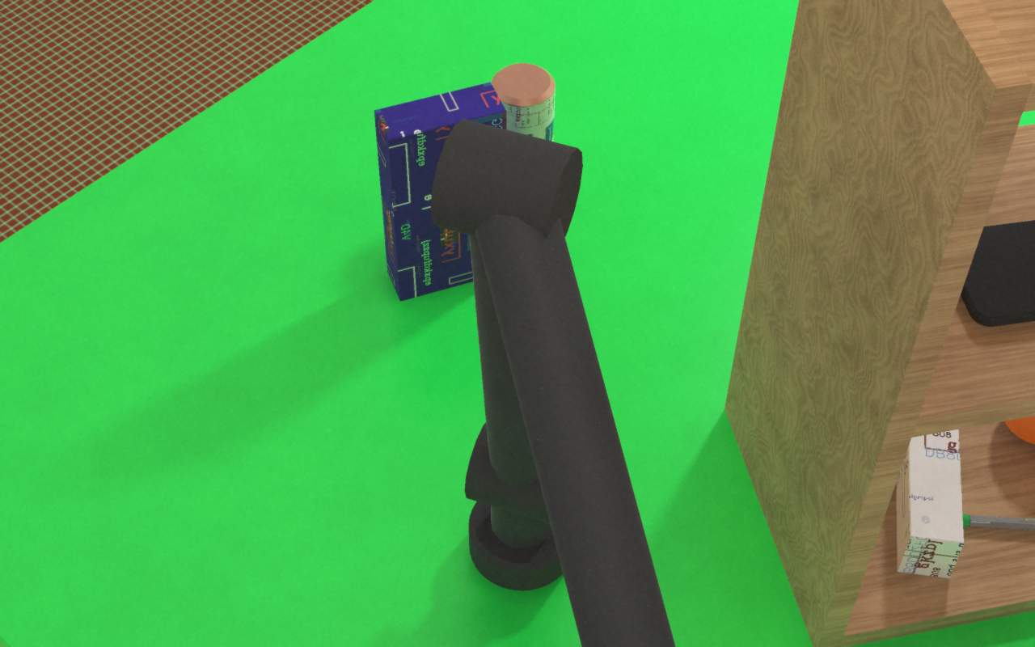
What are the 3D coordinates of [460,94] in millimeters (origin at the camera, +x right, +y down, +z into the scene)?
(-44, -176, 1198)

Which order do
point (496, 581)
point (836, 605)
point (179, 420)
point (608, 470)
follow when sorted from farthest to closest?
point (179, 420)
point (496, 581)
point (836, 605)
point (608, 470)

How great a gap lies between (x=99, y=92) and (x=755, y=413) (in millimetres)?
1850

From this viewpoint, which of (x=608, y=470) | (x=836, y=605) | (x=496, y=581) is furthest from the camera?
(x=496, y=581)

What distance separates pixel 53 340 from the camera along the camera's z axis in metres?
1.28

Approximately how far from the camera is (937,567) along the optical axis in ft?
3.64

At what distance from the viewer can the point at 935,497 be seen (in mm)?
1107

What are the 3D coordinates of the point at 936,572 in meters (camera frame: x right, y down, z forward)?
(0.299, 0.178, 1.114)

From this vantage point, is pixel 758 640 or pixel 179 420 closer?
pixel 758 640

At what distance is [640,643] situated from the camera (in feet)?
2.45

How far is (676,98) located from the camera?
1473 millimetres

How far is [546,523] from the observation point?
110.1 cm

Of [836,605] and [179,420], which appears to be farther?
[179,420]

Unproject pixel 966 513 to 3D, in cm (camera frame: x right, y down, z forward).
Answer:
(33.2, 14.1, 115.4)

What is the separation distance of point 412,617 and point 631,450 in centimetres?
22.0

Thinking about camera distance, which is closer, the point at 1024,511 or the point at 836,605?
the point at 836,605

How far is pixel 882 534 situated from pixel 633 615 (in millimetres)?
445

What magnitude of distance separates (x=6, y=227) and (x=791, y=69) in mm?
1820

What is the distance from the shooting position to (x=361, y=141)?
1432 mm

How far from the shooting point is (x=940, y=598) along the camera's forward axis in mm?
1108

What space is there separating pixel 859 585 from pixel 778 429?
0.13 m

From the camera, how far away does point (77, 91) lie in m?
2.70

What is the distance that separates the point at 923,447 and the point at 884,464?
0.23 metres
